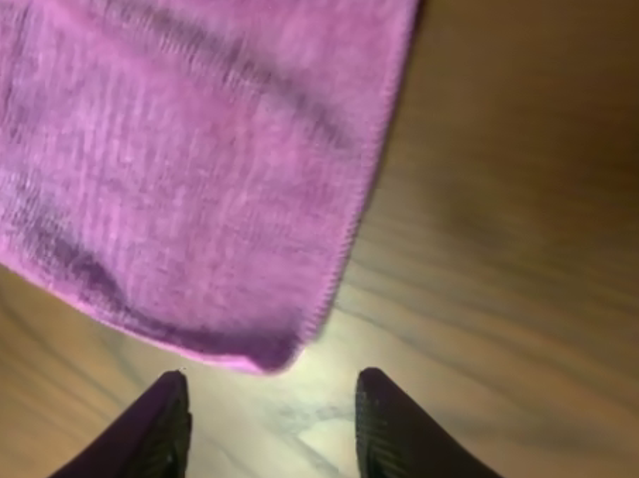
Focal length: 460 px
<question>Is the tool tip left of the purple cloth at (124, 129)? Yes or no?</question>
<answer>No.</answer>
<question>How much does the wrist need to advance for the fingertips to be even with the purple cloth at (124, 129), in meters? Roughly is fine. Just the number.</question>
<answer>0.12</answer>
